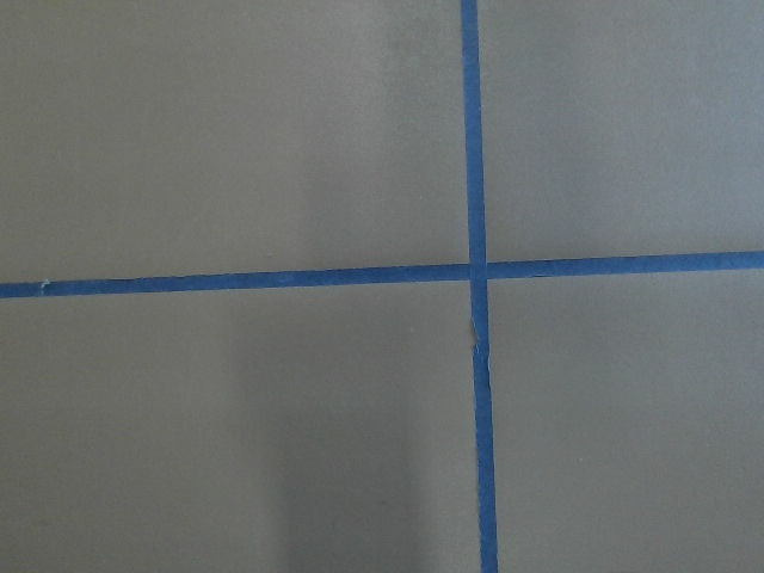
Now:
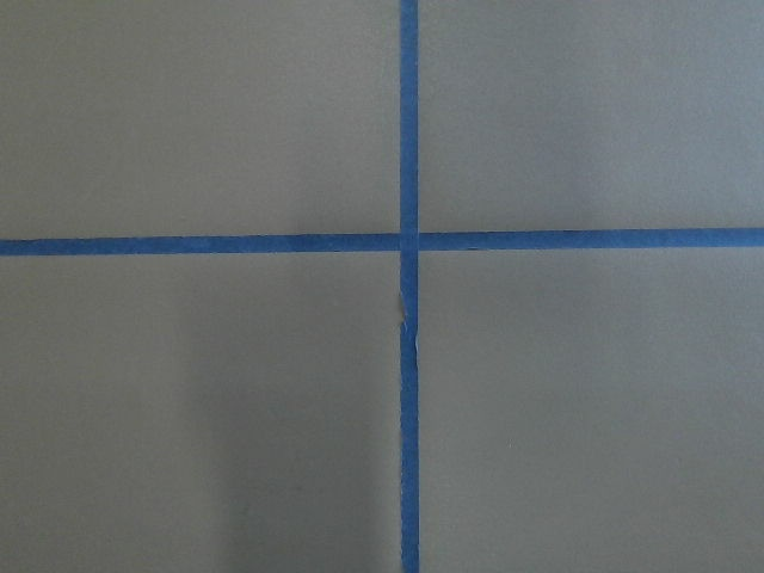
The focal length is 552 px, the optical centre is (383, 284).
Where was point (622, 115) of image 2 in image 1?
[673, 149]
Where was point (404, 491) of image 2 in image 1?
[481, 504]
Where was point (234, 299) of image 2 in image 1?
[318, 328]
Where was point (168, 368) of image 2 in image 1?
[259, 393]
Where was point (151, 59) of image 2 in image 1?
[237, 113]
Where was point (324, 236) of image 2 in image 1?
[399, 268]
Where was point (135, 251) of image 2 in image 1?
[227, 286]
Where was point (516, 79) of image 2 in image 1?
[572, 119]
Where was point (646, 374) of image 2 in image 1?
[707, 389]
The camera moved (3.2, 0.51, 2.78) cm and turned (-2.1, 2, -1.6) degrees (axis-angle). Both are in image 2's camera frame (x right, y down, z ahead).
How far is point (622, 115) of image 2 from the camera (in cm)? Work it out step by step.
Match in image 1: (673, 149)
Lens distortion: small
Corrected for the turn = (673, 149) rotated by (2.1, -2, 1.6) degrees = (655, 138)
Disparity in x = 655 - 622 = 33 px
Pixels from centre = 655 - 383 = 272 px
Depth = (focal length * move right - pixels from centre * move ahead) / disparity = (552 * 3.2 - 272 * 2.78) / 33 = (1766.4 - 756.16) / 33 = 1010.24 / 33 = 30.6 cm
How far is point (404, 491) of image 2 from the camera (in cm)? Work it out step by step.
Match in image 1: (481, 504)
Lens distortion: small
Corrected for the turn = (481, 504) rotated by (2.1, -2, 1.6) degrees = (454, 482)
Disparity in x = 454 - 404 = 50 px
Pixels from centre = 454 - 383 = 71 px
Depth = (focal length * move right - pixels from centre * move ahead) / disparity = (552 * 3.2 - 71 * 2.78) / 50 = (1766.4 - 197.38) / 50 = 1569.02 / 50 = 31.4 cm
